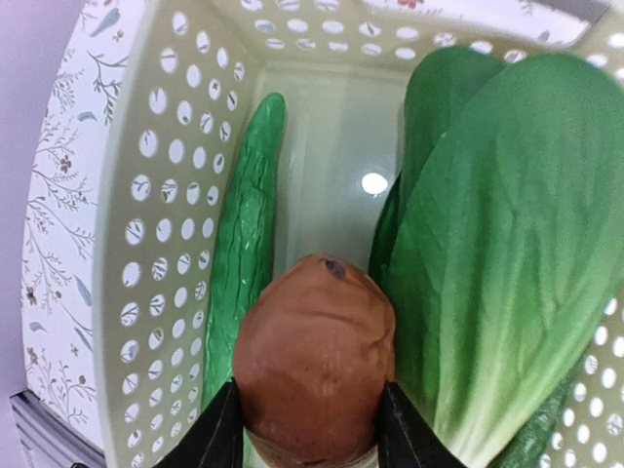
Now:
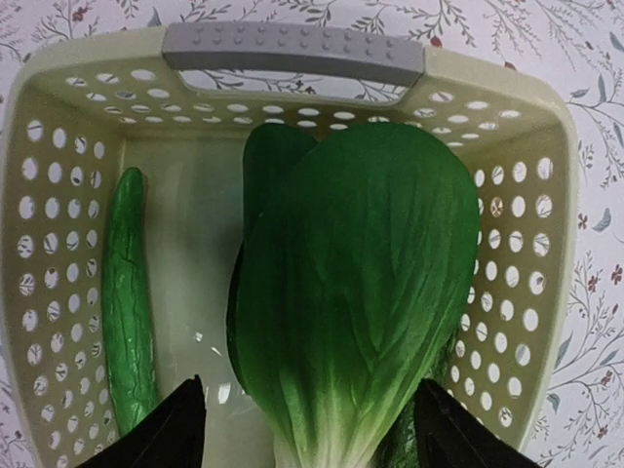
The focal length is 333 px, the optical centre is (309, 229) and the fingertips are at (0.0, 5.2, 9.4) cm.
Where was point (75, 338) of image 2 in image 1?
[181, 271]
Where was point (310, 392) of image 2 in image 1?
[474, 354]
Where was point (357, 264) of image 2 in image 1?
[552, 197]
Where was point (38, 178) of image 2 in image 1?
[176, 76]
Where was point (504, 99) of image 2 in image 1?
out of view
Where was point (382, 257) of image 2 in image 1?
[577, 194]
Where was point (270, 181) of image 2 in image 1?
[448, 105]
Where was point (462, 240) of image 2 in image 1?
out of view
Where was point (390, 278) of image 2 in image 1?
[582, 218]
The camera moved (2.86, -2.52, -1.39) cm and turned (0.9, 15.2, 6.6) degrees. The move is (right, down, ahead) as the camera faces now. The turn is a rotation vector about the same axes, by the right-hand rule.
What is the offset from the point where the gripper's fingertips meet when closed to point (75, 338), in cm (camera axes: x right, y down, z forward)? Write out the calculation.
Same point in image 1: (181, 271)
Lens distortion: too large to triangulate
Estimated depth ≈ 12.6 cm
Right of the camera ≈ -11.1 cm
Down from the camera ≈ 5.2 cm
Offset = (right, down, depth) − fingertips = (-11.1, 5.2, 12.6) − (0.0, 5.2, 9.4) = (-11.1, 0.0, 3.2) cm
Between the fingers? no
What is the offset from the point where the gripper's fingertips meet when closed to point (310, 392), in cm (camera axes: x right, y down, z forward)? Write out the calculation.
Same point in image 1: (474, 354)
Lens distortion: too large to triangulate
Estimated depth ≈ 11.0 cm
Right of the camera ≈ 0.1 cm
Down from the camera ≈ 5.9 cm
Offset = (right, down, depth) − fingertips = (0.1, 5.9, 11.0) − (0.0, 5.2, 9.4) = (0.1, 0.7, 1.6) cm
Between the fingers? maybe
